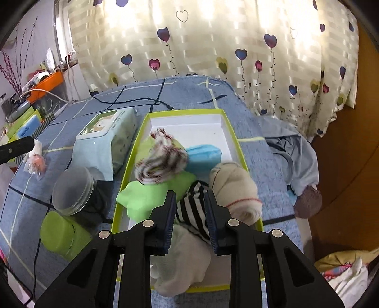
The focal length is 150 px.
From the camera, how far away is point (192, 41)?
0.382 m

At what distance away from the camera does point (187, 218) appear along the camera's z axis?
124 mm

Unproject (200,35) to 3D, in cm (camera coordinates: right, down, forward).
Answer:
(4.1, -42.5, 36.6)

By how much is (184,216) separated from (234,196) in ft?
0.160

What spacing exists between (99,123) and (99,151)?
0.058 m

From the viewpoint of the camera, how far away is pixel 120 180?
0.191 metres

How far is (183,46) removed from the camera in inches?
15.40

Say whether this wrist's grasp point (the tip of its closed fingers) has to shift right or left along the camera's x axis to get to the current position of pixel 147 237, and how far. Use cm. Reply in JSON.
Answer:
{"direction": "left", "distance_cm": 2.4}

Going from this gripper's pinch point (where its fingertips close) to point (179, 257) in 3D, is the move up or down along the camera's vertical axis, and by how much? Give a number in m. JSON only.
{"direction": "down", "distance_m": 0.039}

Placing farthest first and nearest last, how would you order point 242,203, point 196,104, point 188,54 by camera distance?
point 188,54 > point 196,104 > point 242,203

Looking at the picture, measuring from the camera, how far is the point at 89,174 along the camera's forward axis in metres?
0.137

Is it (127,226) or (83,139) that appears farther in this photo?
(83,139)

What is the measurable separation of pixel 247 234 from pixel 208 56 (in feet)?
1.833

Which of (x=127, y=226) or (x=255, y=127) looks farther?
(x=255, y=127)

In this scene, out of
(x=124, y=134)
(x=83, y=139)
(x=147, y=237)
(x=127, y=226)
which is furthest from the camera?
(x=124, y=134)

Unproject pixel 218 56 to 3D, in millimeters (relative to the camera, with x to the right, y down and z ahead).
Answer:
(113, -379, 435)

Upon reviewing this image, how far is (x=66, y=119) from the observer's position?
0.355 m

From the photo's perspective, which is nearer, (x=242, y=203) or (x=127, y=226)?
(x=242, y=203)

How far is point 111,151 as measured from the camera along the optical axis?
17.0cm

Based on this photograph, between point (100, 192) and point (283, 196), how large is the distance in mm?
237

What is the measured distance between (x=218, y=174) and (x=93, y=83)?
649 mm

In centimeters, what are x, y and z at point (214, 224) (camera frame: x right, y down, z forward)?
(1.6, 3.8, 7.7)

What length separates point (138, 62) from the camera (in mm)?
437

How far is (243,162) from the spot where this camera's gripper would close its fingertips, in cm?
8.4

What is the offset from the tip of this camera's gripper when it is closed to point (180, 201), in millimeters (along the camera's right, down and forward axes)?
(-9, 6, 11)

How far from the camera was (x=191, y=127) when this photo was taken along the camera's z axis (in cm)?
26.7
